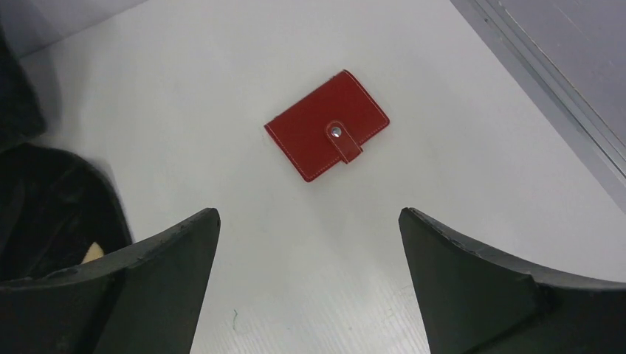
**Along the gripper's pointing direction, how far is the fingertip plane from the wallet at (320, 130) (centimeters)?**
15.4 cm in the pointing direction.

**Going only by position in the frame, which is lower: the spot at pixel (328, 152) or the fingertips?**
The fingertips are lower in the frame.

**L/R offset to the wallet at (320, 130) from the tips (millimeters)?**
11 mm right or so.

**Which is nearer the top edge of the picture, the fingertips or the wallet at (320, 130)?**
The wallet at (320, 130) is nearer the top of the picture than the fingertips.

